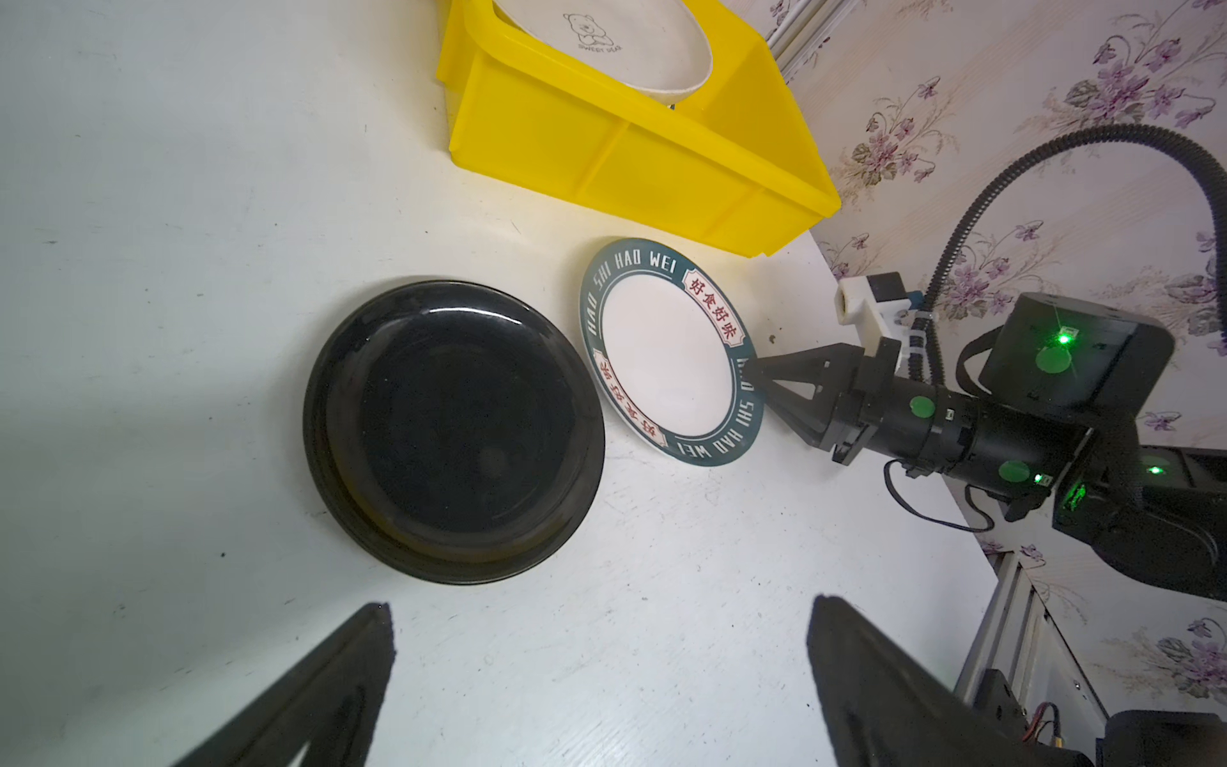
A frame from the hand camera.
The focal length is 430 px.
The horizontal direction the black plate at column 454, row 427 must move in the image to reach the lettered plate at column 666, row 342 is right.
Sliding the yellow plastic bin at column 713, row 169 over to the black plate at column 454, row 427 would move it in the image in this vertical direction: down.
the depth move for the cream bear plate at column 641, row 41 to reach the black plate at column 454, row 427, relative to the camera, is closer
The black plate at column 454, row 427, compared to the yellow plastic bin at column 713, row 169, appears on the left side in the image.
